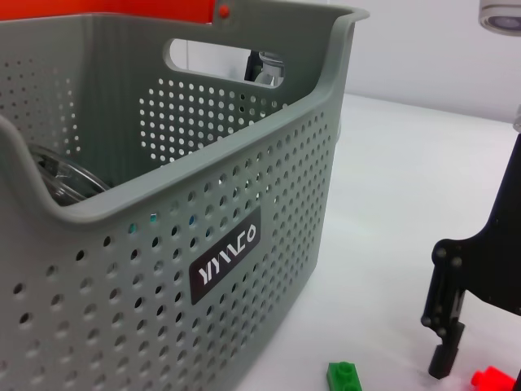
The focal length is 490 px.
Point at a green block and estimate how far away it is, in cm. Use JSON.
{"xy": [346, 377], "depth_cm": 28.8}
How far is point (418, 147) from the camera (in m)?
0.67
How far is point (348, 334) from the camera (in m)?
0.33
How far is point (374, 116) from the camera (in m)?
0.80
